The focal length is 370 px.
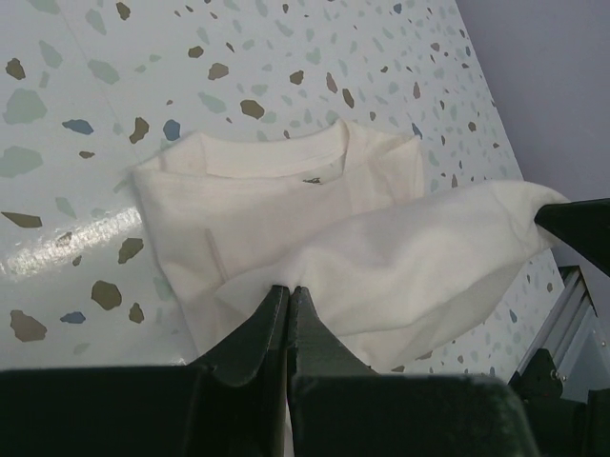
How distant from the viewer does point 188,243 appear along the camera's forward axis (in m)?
0.255

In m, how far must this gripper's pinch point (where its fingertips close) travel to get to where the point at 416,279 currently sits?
0.067

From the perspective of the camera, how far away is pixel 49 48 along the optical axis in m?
0.224

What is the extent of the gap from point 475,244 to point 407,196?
0.190 m

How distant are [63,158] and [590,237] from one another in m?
0.336

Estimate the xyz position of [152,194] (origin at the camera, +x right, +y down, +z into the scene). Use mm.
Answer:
(-105, -25, 246)

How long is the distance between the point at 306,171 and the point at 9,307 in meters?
0.223

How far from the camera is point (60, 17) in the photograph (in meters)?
0.230

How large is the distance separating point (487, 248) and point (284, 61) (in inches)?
9.21

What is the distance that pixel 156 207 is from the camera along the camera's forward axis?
24.7 centimetres

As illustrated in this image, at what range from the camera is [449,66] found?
489 mm

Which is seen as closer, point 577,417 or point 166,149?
point 166,149

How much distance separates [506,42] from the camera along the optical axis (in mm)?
542

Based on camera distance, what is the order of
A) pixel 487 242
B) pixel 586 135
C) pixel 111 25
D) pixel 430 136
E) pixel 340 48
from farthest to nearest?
pixel 586 135 → pixel 430 136 → pixel 340 48 → pixel 111 25 → pixel 487 242

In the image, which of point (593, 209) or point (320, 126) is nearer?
point (593, 209)

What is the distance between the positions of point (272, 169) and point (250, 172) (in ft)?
0.067

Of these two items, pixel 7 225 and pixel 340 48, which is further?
pixel 340 48

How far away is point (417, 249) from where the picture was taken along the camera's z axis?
0.183 meters

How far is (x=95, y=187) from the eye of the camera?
227 millimetres

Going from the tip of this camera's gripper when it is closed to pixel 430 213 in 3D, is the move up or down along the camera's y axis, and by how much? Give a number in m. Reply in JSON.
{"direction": "up", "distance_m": 0.034}

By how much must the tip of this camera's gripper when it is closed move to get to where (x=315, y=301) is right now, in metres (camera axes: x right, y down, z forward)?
(0.010, 0.004, 0.002)

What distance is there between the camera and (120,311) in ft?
0.739

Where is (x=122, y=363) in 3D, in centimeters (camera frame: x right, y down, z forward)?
(-11.4, 7.9, 22.2)

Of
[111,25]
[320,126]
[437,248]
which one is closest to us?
[437,248]

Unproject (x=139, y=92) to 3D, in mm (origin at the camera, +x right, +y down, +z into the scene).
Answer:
(-117, -95, 251)

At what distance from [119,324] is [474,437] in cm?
23.7

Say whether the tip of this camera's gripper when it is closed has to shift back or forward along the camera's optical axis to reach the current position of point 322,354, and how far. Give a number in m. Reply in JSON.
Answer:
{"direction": "back", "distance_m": 0.067}
